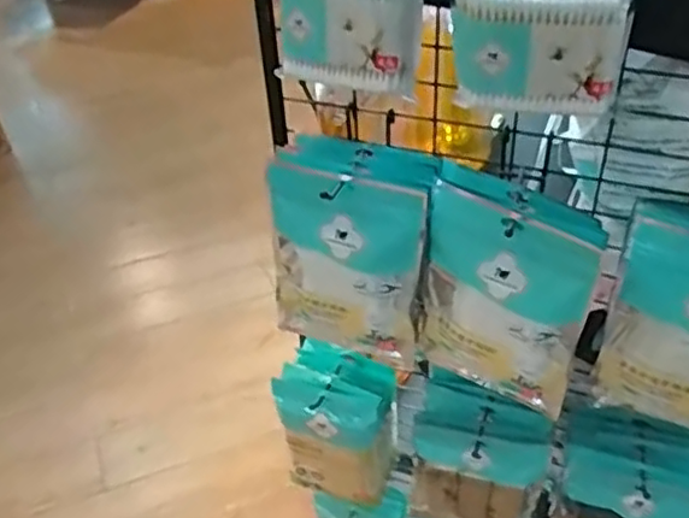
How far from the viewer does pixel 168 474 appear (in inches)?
61.99

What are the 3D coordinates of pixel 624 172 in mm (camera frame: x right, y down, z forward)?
(218, -67, 559)

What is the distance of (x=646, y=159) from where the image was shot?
0.543 metres

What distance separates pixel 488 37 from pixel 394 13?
0.077m

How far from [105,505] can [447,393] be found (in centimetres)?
109.0

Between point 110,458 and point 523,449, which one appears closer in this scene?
point 523,449

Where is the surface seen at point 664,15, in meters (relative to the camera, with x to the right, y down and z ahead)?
(0.210, -0.160, 0.473)

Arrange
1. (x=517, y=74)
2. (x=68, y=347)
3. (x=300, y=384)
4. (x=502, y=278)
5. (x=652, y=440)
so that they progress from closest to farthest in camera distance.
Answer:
(x=517, y=74), (x=502, y=278), (x=652, y=440), (x=300, y=384), (x=68, y=347)

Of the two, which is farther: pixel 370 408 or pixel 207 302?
pixel 207 302

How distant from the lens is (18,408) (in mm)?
1805

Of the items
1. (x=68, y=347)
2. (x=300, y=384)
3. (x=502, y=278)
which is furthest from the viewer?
(x=68, y=347)

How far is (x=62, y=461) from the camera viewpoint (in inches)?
64.10

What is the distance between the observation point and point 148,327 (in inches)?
82.11

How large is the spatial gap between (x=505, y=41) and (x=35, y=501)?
147.5 cm

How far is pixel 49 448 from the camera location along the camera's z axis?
1.657m

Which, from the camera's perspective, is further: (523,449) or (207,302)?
(207,302)

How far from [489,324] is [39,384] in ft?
5.288

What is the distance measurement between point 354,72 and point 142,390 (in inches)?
59.03

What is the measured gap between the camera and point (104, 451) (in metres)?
1.631

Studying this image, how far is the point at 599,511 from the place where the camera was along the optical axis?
2.061 ft

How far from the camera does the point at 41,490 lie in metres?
1.558

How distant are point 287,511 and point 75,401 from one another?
702mm

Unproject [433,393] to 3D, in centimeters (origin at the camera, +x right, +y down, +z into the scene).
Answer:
(8.7, 13.2, 70.5)
